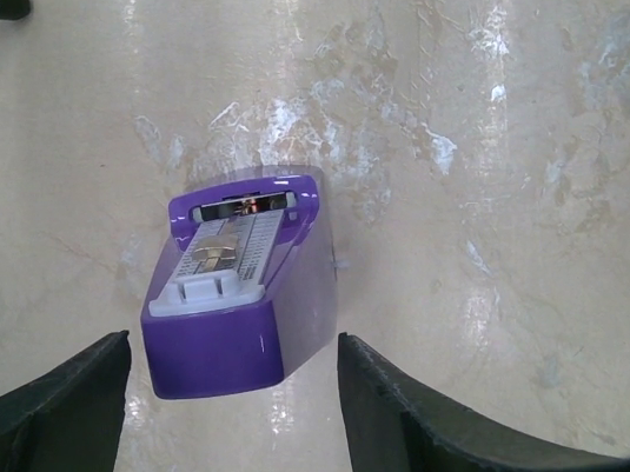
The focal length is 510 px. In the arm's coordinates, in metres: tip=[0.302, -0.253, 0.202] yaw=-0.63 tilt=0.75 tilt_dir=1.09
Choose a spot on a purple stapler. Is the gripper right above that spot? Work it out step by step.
Purple stapler: pixel (239, 301)
Where the gripper would land: (232, 345)
Error right in the image ~ 0.004 m
Error up in the image ~ 0.015 m
Image right, in the arm's axes = (cos(yaw), sin(yaw)) = (cos(-0.63), sin(-0.63)) = (0.808, -0.589)
Image up, in the arm's axes = (-sin(yaw), cos(yaw)) = (0.589, 0.808)
Move = error right * image right + error up * image up = 0.004 * (0.808, -0.589) + 0.015 * (0.589, 0.808) = (0.012, 0.010) m
Goal = tip + move = (0.302, -0.253) + (0.012, 0.010) = (0.314, -0.243) m
Distance to move = sqrt(0.012**2 + 0.010**2) = 0.016 m
Lined up (within 0.02 m)? 0.016 < 0.02, so yes
